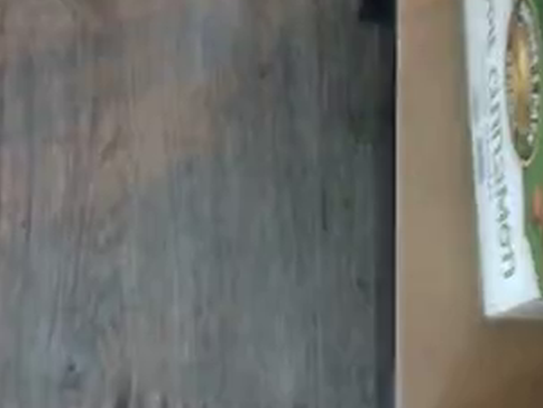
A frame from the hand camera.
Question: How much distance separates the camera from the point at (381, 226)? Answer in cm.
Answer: 46.3

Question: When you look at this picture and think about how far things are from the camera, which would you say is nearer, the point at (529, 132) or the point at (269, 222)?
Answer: point at (529, 132)

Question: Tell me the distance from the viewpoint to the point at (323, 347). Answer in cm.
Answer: 45.3

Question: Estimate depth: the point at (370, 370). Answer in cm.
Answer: 45.0

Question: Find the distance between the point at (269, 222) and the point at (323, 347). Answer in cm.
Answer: 5.8

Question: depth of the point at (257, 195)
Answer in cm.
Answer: 46.6

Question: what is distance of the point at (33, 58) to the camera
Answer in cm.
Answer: 48.0

